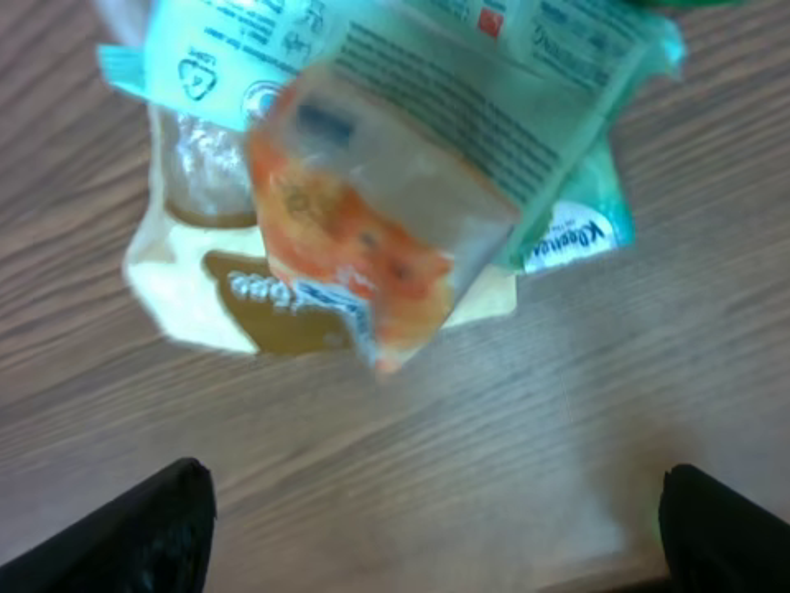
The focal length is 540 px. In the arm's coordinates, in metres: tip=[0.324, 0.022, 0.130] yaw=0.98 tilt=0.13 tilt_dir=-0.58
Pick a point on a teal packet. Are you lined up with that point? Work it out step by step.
Teal packet: pixel (517, 116)
Where the gripper would land: (451, 197)
Offset right in the image ≈ 0.015 m
Offset up in the image ≈ 0.050 m
Image right, in the arm's axes = (cos(yaw), sin(yaw)) = (cos(0.98), sin(0.98)) = (0.557, 0.830)
Image up, in the arm's axes = (-sin(yaw), cos(yaw)) = (-0.830, 0.557)
Move = offset right × image right + offset up × image up = 0.015 × (0.557, 0.830) + 0.050 × (-0.830, 0.557) = (-0.033, 0.040) m
New position = tip + move = (0.324, 0.022) + (-0.033, 0.040) = (0.291, 0.062) m
Distance to move = √((-0.033)² + 0.040²) = 0.052 m
Lined up (within 0.02 m)? 0.052 ≥ 0.02, so no
